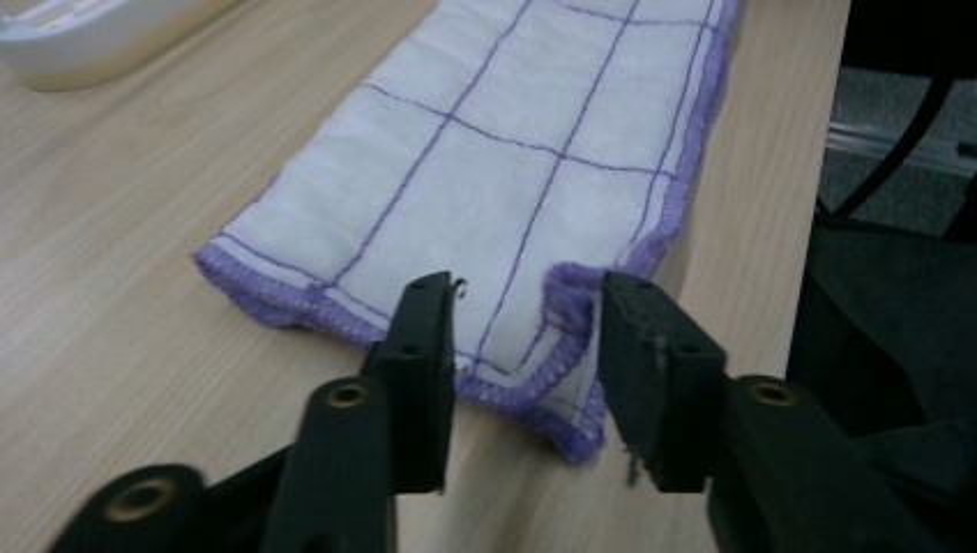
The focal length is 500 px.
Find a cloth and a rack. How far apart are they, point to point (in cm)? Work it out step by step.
Cloth: at (519, 148), depth: about 18.0 cm
Rack: at (91, 35), depth: about 22.1 cm
Difference across the image: about 19.8 cm
Depth difference = 22.1 - 18.0 = 4.1 cm
Total distance = sqrt(difference across the image^2 + depth difference^2) = sqrt(19.8^2 + 4.1^2) = 20.2 cm
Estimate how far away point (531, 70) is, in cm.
20.7
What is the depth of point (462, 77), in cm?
20.2
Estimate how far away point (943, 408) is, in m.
0.204
